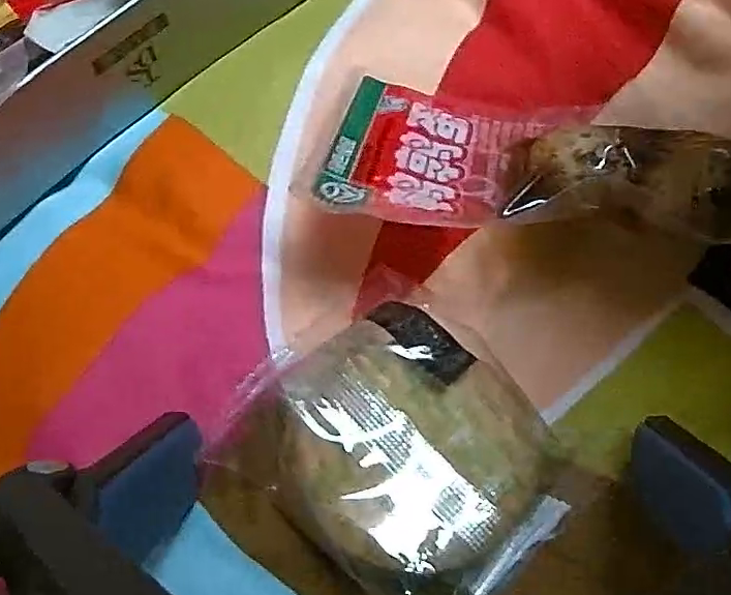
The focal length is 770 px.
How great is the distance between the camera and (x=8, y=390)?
0.573 ft

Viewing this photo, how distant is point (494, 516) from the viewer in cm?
14.1

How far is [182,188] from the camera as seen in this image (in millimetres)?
194

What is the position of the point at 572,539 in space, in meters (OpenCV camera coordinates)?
(0.040, 0.049, 0.145)

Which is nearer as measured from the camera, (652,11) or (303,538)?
(303,538)

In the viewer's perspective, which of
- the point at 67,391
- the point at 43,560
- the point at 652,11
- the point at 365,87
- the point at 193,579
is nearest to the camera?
the point at 43,560

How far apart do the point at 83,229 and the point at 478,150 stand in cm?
10.4

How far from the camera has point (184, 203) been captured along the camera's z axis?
0.192m

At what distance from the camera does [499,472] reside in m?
0.145

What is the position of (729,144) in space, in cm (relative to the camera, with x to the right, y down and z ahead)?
(8.1, -3.3, 15.6)

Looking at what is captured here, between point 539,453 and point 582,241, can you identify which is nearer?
point 539,453

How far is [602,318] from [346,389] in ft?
0.201

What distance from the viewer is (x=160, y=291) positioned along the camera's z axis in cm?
18.0

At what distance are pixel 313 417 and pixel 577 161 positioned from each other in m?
0.080

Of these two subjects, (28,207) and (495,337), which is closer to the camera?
(495,337)

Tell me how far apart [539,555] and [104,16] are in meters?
0.177

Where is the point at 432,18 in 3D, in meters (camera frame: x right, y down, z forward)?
(0.019, -0.081, 0.213)

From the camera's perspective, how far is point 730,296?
16.1 centimetres

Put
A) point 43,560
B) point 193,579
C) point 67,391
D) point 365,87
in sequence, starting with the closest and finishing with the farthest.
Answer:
1. point 43,560
2. point 193,579
3. point 67,391
4. point 365,87

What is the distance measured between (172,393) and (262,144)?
6.9 cm

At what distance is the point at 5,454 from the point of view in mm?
164

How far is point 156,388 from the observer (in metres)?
0.166

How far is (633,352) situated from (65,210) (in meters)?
0.150
